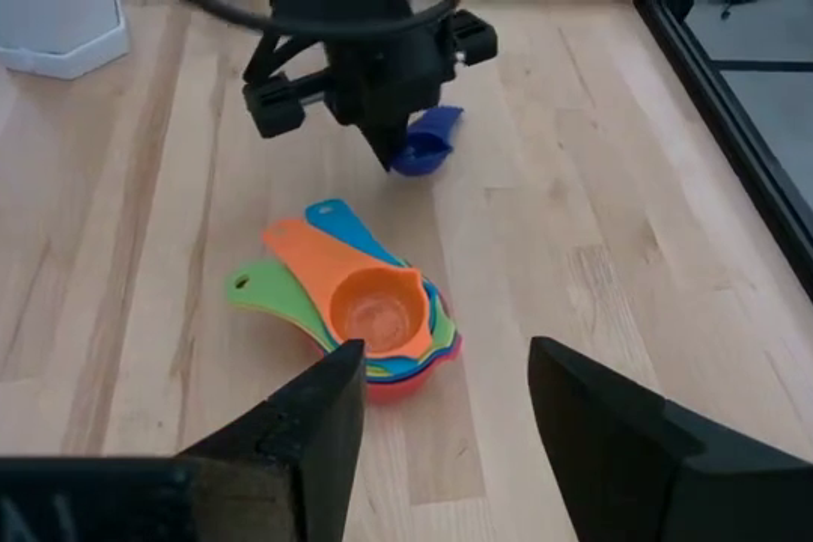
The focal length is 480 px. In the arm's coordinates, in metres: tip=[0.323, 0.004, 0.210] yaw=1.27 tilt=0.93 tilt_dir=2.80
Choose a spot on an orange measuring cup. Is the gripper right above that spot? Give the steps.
Orange measuring cup: pixel (368, 294)
Where the gripper would land: (394, 497)
Error right in the picture ≈ -0.021 m
Error up in the picture ≈ 0.107 m
Picture right, in the arm's axes = (cos(yaw), sin(yaw)) = (cos(1.27), sin(1.27)) = (0.296, 0.955)
Picture up, in the arm's axes = (-sin(yaw), cos(yaw)) = (-0.955, 0.296)
Move = error right * picture right + error up * picture up = -0.021 * (0.296, 0.955) + 0.107 * (-0.955, 0.296) = (-0.108, 0.012) m
Target = tip + move = (0.323, 0.004) + (-0.108, 0.012) = (0.215, 0.016) m
Distance to move = sqrt((-0.108)^2 + 0.012^2) = 0.109 m
Lined up (within 0.02 m)? 0.109 >= 0.02, so no
